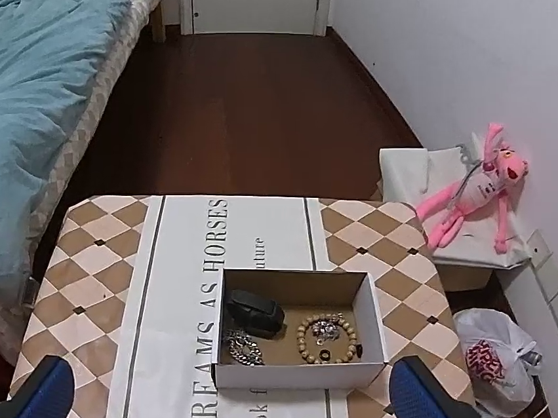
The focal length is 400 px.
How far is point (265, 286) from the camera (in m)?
0.475
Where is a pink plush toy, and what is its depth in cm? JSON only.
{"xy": [478, 194], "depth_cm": 89.5}
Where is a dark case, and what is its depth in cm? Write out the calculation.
Location: (256, 312)
Edge pixels: (224, 305), (284, 323)
Apparent span = √((284 − 224)² + (323 − 305)²) = 63 px
Physical span ≈ 7.2 cm
Depth = focal length × physical span ÷ apparent span = 400 × 7.2 ÷ 63 = 45.7 cm
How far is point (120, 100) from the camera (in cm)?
172.9
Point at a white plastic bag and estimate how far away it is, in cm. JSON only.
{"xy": [495, 355], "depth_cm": 70.0}
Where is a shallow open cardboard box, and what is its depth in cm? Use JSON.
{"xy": [299, 376], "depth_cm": 39.6}
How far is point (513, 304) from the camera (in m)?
0.887
